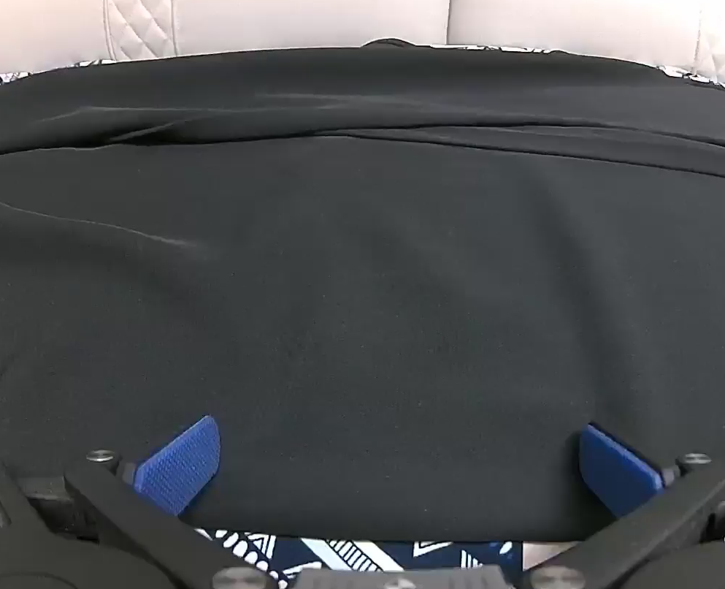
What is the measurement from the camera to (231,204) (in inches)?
8.17

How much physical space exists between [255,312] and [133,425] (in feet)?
0.174

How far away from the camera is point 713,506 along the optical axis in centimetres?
7.1

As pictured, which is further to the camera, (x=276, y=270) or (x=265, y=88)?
(x=265, y=88)

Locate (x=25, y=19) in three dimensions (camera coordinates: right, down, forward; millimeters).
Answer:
(-405, -320, 491)

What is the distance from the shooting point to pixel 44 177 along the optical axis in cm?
22.5

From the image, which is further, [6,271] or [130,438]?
[6,271]

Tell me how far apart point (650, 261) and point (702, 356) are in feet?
0.149

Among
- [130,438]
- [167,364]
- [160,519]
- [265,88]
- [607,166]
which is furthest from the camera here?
[265,88]

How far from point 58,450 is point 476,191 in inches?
6.96

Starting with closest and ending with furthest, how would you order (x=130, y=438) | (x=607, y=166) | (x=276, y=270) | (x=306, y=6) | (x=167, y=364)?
(x=130, y=438) < (x=167, y=364) < (x=276, y=270) < (x=607, y=166) < (x=306, y=6)

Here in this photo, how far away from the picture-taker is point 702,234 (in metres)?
0.201

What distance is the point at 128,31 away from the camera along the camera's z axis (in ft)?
1.642

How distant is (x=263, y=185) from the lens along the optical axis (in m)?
0.214

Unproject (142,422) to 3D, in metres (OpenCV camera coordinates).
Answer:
(-0.064, 0.037, 0.146)

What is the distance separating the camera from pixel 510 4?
1.673 ft

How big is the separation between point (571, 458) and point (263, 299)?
106 millimetres

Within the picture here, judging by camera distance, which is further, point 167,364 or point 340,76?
point 340,76

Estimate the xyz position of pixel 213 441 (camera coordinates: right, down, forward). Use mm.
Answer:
(-39, 38, 134)

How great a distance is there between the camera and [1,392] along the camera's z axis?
151 mm

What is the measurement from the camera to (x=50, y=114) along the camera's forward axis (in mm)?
268

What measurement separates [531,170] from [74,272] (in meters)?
0.192

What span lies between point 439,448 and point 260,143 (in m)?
0.168
